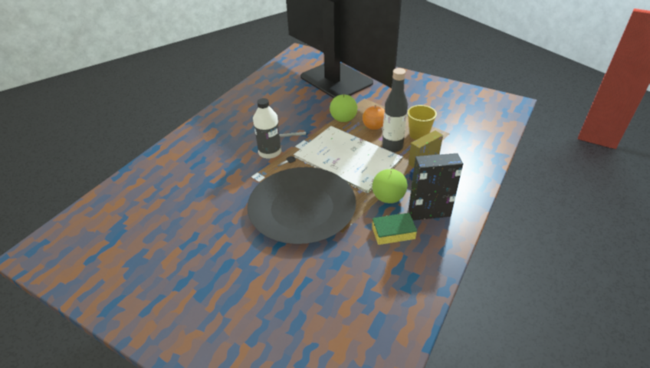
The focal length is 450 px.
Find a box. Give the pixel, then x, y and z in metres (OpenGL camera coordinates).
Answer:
(434, 185), at (0.240, -0.004, -0.977)

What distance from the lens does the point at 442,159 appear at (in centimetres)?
95.3

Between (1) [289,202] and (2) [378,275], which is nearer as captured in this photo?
(2) [378,275]

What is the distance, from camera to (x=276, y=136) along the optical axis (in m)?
1.199

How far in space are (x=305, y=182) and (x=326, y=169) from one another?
69 mm

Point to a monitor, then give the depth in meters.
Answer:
(347, 41), 1.395 meters

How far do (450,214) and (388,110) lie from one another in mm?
312

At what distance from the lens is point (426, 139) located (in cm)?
115.8

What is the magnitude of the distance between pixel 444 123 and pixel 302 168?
469mm

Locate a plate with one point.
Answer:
(301, 205)

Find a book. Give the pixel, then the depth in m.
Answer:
[348, 157], 1.210 m

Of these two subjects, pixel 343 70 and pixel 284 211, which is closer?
pixel 284 211

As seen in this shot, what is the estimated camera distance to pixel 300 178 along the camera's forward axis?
3.776ft

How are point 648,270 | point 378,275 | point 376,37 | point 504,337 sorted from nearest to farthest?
point 378,275
point 376,37
point 504,337
point 648,270

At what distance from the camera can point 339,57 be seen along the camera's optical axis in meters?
1.453

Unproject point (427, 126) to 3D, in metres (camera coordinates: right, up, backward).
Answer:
(0.282, 0.159, -1.231)

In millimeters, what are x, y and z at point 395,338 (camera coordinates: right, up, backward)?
(130, -286, -828)

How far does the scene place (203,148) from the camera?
1.275m

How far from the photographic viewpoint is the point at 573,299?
6.048 feet

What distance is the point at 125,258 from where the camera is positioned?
0.985 meters

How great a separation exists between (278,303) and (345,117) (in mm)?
624
